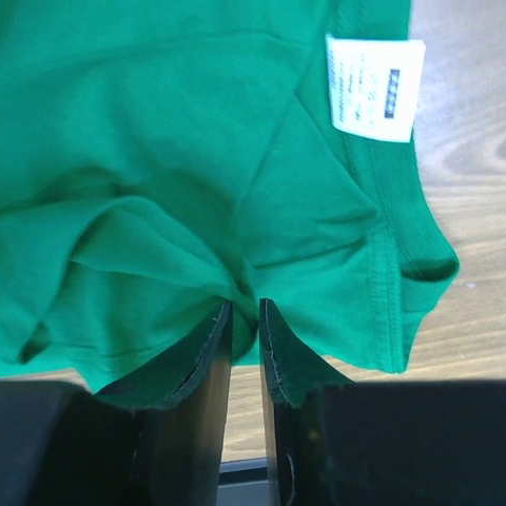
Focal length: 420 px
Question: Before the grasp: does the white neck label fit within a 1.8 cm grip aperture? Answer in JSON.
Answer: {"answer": false}

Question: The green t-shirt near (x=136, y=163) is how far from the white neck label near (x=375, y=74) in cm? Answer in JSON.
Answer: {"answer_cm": 8.8}

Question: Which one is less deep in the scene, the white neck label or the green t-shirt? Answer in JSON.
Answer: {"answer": "white neck label"}

